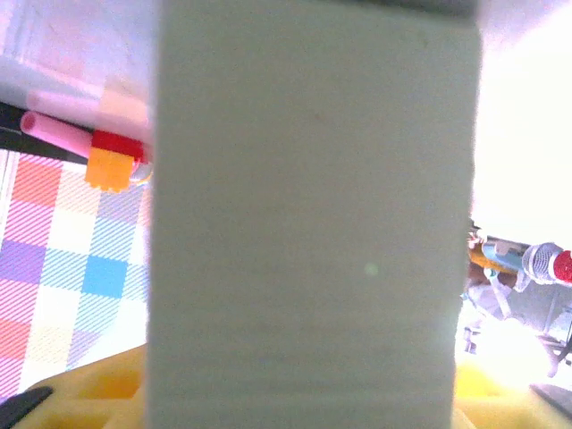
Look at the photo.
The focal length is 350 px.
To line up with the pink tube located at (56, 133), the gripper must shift left.
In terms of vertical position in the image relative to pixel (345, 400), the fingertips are further up.
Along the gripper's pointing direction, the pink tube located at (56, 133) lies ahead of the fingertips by 0.27 metres.
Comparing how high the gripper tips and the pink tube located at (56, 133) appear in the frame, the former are lower.
